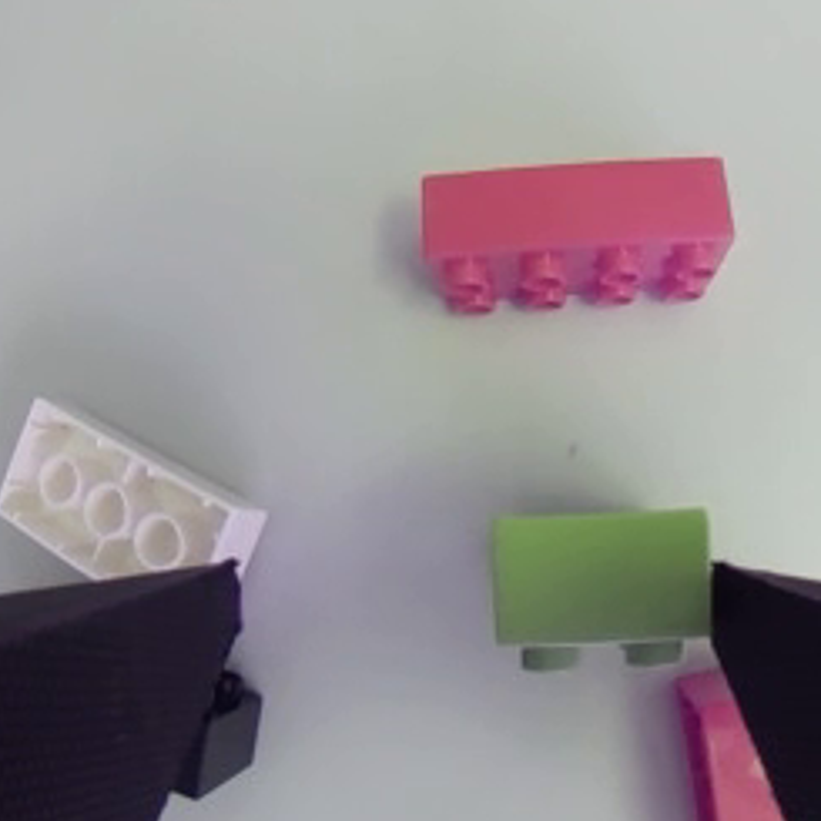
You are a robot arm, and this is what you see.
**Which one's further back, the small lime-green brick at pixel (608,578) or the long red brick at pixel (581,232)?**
long red brick

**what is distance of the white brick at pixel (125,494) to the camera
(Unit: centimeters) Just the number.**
16.0

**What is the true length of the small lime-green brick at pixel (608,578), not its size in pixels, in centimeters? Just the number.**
3.1

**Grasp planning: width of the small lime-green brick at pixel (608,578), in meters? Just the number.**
0.019

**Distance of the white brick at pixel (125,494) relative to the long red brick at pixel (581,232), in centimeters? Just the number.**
11.6

